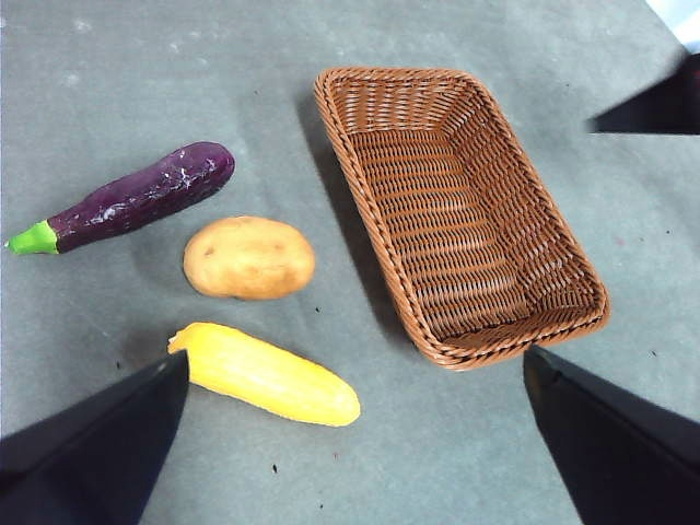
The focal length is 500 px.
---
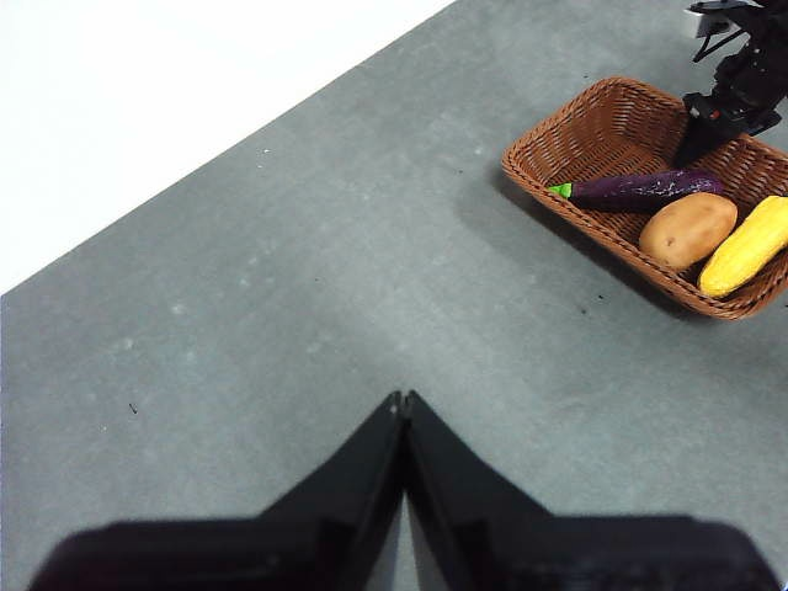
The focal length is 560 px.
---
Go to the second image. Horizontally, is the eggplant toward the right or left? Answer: Right.
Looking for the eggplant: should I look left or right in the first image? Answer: Left.
